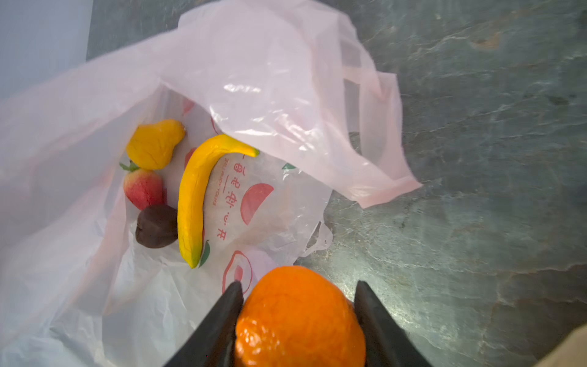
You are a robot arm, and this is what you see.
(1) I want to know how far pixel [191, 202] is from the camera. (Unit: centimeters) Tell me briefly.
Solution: From where the picture was taken, pixel [191, 202] is about 28.9 cm away.
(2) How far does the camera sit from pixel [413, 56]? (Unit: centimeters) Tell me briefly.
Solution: Pixel [413, 56] appears at a camera distance of 19.5 cm.
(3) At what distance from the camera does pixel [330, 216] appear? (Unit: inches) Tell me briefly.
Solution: Pixel [330, 216] appears at a camera distance of 8.8 in.
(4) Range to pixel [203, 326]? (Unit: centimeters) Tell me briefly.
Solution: Pixel [203, 326] has a depth from the camera of 6.8 cm.
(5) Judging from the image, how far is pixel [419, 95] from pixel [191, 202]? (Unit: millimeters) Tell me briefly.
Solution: The distance from pixel [419, 95] to pixel [191, 202] is 297 mm.
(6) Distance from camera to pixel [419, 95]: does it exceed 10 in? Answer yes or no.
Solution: no
